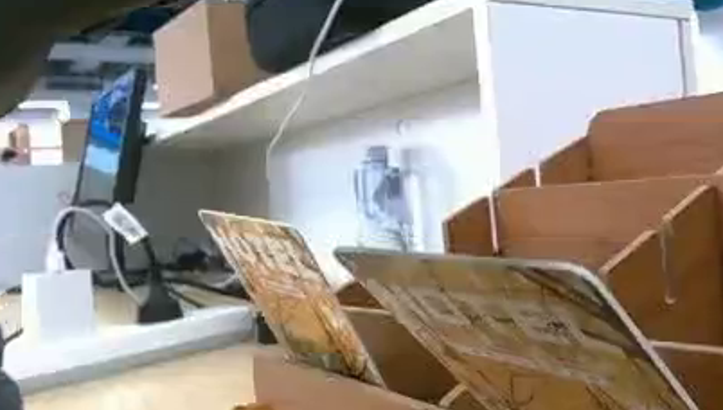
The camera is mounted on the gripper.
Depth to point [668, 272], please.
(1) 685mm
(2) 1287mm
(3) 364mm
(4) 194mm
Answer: (4) 194mm
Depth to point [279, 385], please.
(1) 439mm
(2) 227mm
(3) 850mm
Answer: (2) 227mm
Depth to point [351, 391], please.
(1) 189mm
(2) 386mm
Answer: (1) 189mm
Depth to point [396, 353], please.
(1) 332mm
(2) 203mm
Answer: (2) 203mm
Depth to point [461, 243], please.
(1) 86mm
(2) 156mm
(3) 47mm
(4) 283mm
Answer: (4) 283mm
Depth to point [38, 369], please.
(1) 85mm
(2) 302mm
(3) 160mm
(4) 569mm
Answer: (4) 569mm
